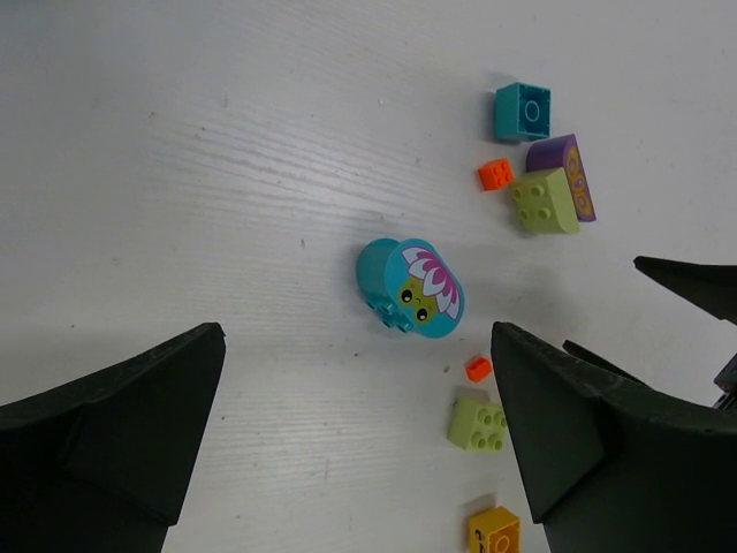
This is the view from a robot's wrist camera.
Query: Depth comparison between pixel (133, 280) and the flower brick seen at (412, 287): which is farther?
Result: flower brick seen at (412, 287)
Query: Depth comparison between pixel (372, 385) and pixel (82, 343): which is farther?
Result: pixel (372, 385)
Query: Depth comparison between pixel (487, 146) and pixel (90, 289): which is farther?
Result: pixel (487, 146)
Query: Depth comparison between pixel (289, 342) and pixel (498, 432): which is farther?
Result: pixel (498, 432)
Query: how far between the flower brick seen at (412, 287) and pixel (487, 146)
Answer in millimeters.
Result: 124
